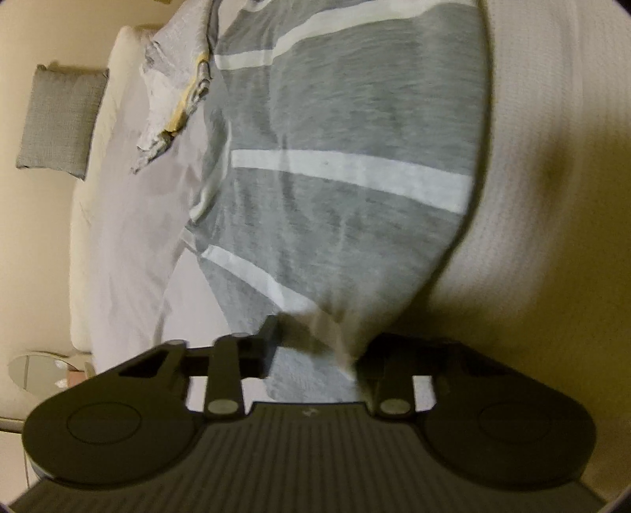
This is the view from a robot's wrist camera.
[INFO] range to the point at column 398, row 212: 10.5 cm.
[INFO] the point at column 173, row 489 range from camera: 3.4 cm.
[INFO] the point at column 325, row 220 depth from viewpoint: 13.0 cm.
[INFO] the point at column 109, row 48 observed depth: 74.6 cm.
